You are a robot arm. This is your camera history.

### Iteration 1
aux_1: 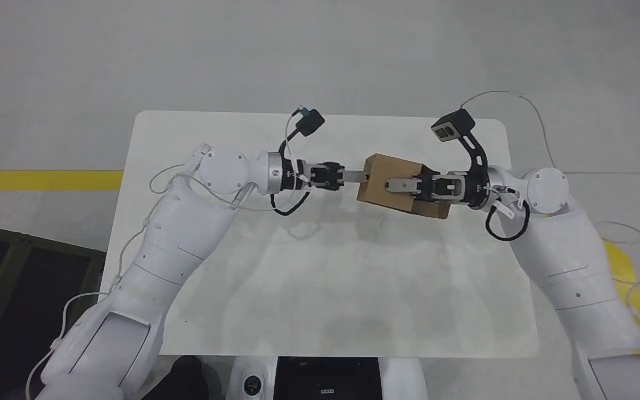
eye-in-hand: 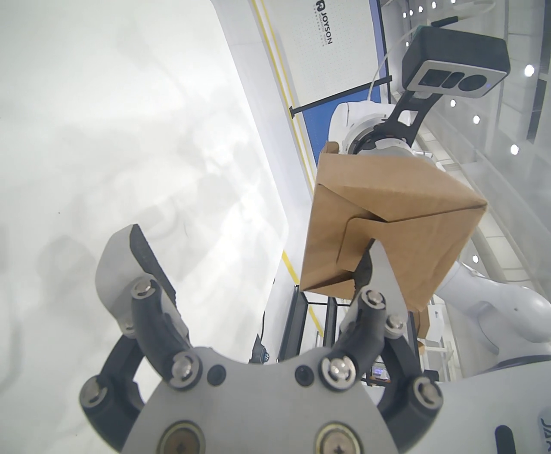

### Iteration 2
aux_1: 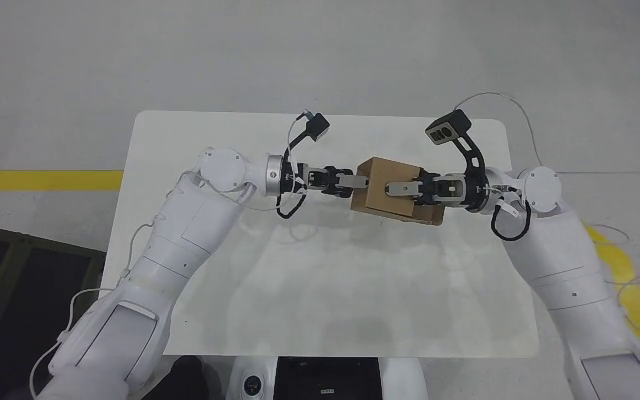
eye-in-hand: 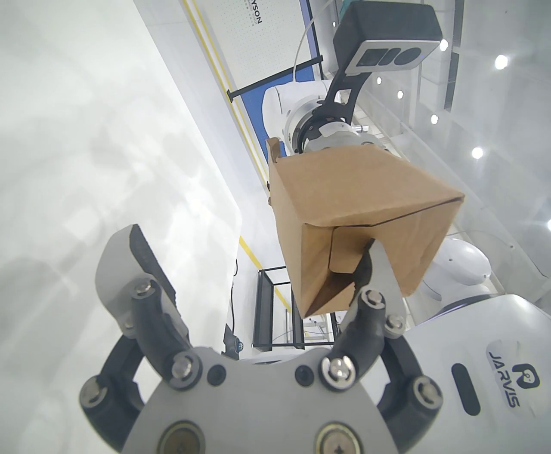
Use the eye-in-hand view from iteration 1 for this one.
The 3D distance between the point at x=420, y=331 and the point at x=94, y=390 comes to 212.9cm.
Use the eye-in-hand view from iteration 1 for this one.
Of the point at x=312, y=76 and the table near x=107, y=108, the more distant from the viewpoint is the point at x=312, y=76.
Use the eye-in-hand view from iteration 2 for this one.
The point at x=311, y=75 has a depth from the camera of 241.0cm.
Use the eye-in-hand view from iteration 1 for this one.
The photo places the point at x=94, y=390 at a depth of 6.1cm.
